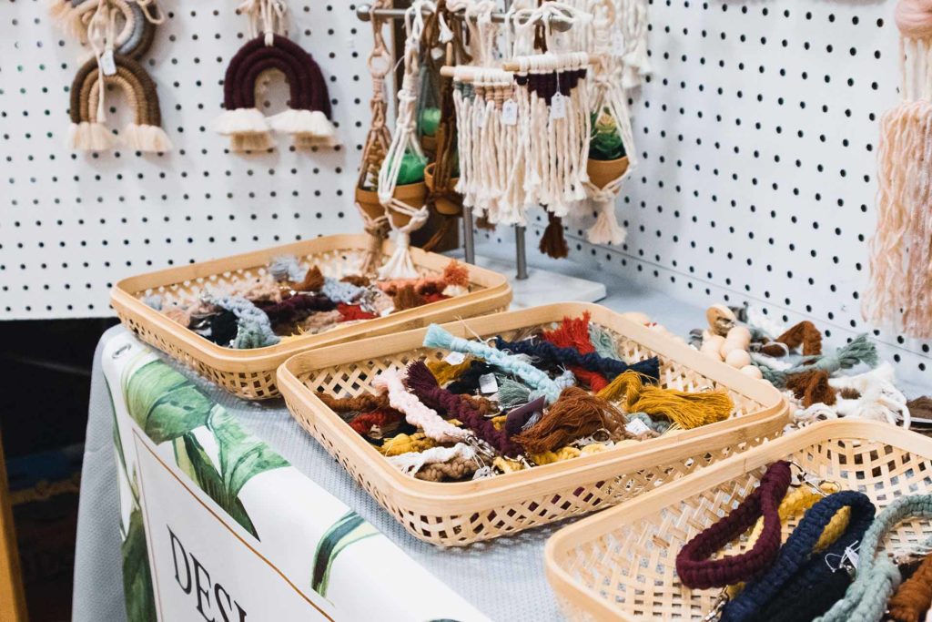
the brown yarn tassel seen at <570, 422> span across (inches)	1.5
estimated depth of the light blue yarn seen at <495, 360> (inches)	50.8
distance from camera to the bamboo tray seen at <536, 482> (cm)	107.0
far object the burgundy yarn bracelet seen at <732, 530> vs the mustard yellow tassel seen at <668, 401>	mustard yellow tassel
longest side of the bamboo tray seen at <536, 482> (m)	0.363
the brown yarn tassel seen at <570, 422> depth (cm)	116.1
